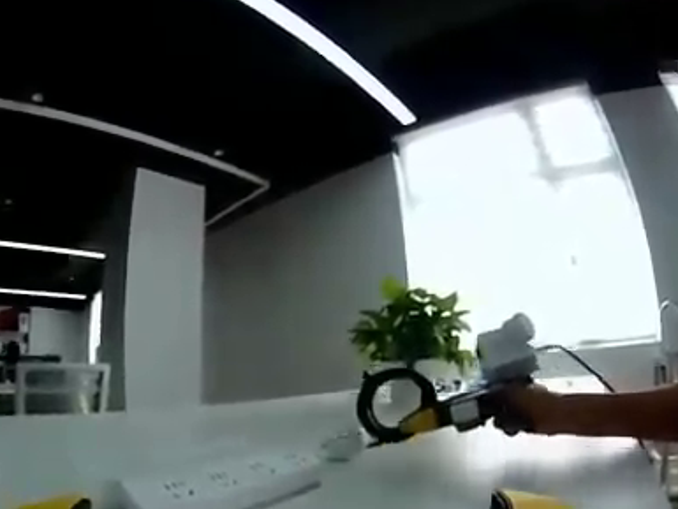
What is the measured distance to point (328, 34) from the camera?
5.994ft

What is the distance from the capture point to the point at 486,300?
89.14 inches

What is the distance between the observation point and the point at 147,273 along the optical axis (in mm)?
2640

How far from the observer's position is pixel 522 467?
1.073ft

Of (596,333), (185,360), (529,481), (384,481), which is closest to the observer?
(529,481)

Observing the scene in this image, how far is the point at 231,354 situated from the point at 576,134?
138.58 inches

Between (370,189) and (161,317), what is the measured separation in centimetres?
193.2

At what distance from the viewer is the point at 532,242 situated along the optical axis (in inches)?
85.10

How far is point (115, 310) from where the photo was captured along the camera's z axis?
99.71 inches

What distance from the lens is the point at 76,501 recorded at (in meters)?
0.070

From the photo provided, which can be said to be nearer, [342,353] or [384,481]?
[384,481]

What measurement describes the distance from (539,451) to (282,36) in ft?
8.166

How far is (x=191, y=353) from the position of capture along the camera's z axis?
277.0 centimetres

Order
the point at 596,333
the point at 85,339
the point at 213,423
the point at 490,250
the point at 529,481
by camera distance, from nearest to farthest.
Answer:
the point at 529,481 < the point at 213,423 < the point at 596,333 < the point at 490,250 < the point at 85,339

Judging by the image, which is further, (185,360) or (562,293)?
(185,360)

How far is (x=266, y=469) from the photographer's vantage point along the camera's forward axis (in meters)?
0.294

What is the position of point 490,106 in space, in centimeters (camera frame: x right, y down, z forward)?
(110.1, -109.5, 238.7)

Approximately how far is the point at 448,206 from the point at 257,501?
2511mm

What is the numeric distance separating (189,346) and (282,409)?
2.132 metres

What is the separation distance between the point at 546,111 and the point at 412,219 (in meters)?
1.323

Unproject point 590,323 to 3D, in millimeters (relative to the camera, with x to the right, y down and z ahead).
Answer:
(1534, 316, 1850)

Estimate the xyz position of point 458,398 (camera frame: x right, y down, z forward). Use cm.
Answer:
(14.6, 16.2, 40.1)

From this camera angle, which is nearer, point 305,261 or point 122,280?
point 122,280
